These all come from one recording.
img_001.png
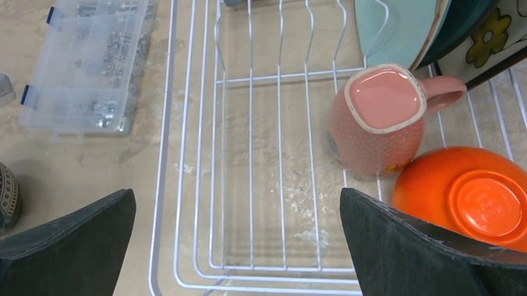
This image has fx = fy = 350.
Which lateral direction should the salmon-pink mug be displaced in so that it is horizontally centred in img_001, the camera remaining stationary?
left
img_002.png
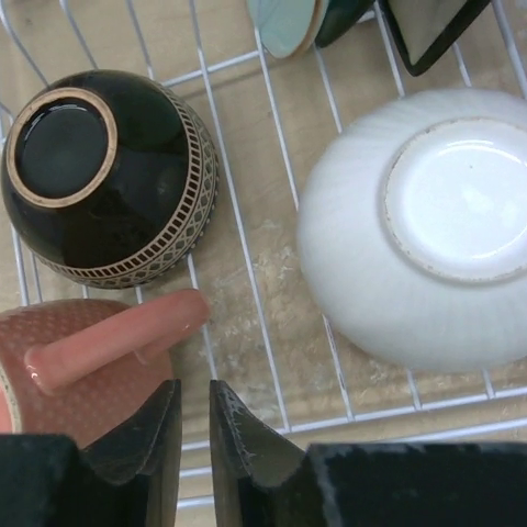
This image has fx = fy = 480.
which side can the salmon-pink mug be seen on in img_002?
left
